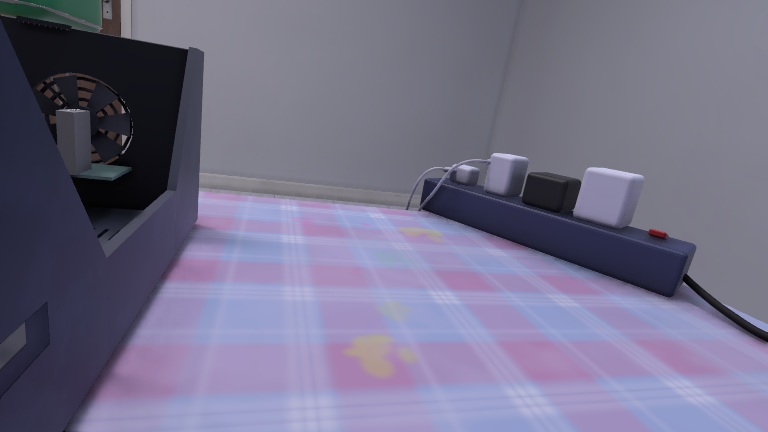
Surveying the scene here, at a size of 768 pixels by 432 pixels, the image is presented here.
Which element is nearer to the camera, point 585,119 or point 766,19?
point 766,19

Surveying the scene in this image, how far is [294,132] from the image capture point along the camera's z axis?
2.69 meters

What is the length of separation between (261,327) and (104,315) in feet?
0.22

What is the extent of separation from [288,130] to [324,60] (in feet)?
1.70

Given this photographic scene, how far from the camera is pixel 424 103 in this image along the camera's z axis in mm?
2856

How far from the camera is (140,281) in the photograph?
0.18m

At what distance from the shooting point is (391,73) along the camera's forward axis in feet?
8.98

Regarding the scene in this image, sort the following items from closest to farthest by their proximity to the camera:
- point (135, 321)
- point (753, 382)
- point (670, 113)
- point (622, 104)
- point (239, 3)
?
point (135, 321), point (753, 382), point (670, 113), point (622, 104), point (239, 3)

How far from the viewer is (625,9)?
6.437 feet

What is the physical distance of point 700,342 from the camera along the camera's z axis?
25.3cm

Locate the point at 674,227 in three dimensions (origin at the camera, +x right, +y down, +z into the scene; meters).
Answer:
(1.201, 0.048, 1.637)

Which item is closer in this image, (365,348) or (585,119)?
(365,348)

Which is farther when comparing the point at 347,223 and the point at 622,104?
the point at 622,104

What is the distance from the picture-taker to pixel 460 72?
2858mm

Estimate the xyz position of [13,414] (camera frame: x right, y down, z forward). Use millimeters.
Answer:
(-86, 46, 92)

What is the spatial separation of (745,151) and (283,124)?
7.728 ft

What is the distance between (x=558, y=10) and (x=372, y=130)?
138.4 centimetres

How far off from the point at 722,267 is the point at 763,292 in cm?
14.5

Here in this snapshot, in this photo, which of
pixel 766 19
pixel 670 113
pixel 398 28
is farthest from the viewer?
pixel 398 28

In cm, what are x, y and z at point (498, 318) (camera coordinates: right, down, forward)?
(7.0, 6.2, 24.1)

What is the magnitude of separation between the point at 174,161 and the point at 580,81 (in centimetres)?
243.3

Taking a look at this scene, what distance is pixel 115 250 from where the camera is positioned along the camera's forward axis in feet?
0.48

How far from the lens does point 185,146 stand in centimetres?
25.0
